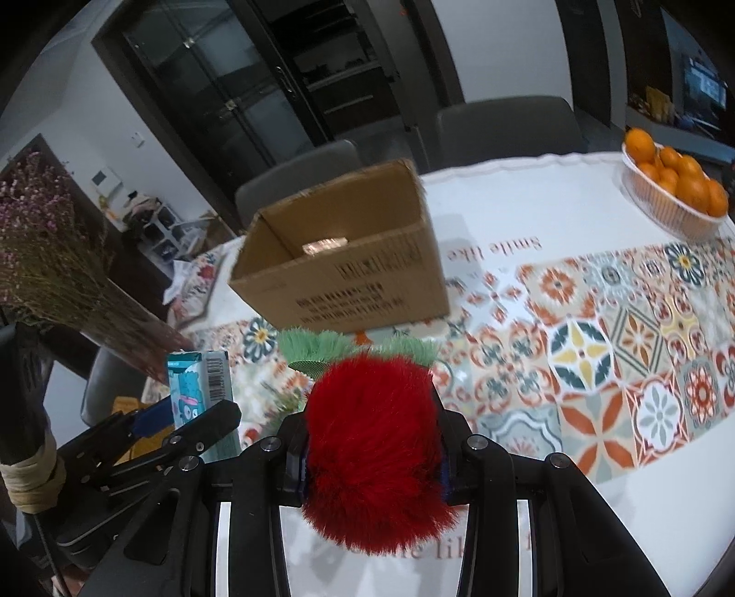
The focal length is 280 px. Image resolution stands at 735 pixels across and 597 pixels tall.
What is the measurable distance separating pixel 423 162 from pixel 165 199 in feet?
5.61

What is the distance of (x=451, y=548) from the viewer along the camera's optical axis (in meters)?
0.20

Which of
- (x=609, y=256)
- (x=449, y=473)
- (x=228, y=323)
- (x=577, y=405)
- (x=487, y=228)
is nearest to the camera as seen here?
(x=449, y=473)

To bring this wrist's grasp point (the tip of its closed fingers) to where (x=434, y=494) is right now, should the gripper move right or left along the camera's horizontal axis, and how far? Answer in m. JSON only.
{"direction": "right", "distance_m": 0.019}

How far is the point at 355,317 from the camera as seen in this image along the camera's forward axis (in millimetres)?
347

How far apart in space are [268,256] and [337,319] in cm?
14.5

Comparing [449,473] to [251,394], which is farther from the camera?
[251,394]

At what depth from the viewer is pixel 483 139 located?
19.76 inches

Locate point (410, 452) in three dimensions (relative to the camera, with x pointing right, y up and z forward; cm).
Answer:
(1.2, -4.2, 8.0)

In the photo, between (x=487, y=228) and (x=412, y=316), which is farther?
(x=487, y=228)

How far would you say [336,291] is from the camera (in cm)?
30.5

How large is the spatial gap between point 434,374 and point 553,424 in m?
0.15

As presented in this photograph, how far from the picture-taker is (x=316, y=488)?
75 mm

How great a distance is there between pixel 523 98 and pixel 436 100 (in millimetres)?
973

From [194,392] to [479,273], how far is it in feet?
1.16

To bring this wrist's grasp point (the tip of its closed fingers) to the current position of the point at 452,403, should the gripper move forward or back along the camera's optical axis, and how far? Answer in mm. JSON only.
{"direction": "forward", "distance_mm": 161}

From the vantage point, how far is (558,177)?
0.41 meters

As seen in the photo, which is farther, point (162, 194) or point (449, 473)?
point (162, 194)

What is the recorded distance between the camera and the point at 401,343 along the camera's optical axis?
0.14 meters

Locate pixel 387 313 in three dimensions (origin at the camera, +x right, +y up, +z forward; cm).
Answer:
(1.9, 0.3, 33.9)

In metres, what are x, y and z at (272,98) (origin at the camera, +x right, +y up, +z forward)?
(-0.507, 1.110, 1.059)

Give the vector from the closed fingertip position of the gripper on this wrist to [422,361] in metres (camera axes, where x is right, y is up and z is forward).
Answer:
(0.024, 0.014, 0.010)

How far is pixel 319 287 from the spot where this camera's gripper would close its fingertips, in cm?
19.1

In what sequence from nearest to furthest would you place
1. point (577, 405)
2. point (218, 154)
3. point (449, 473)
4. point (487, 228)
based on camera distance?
1. point (449, 473)
2. point (577, 405)
3. point (487, 228)
4. point (218, 154)

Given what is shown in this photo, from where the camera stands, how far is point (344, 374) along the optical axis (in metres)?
0.10

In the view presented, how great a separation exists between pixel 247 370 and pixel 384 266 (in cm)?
29.8

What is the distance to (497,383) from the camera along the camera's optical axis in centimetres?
28.3
